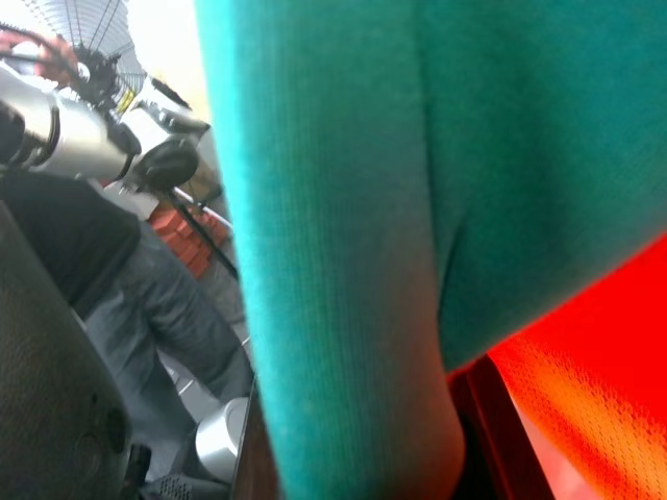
What's the as-the-crow-flies distance from the spot at <132, 144> to the backpack at <418, 209>? No need to be exact.
Answer:
I get 36 cm.
Does the spot at <17, 135> lie farther from the camera than the backpack at <418, 209>? (Y/N)
Answer:
Y
Is the distance from the camera to the spot at <46, 347> smaller than the distance from the camera to the spot at <132, 144>? (Y/N)
Answer:
Y
Which is further off, the spot at <365, 292> or the spot at <118, 414>?
Answer:
The spot at <118, 414> is further away.
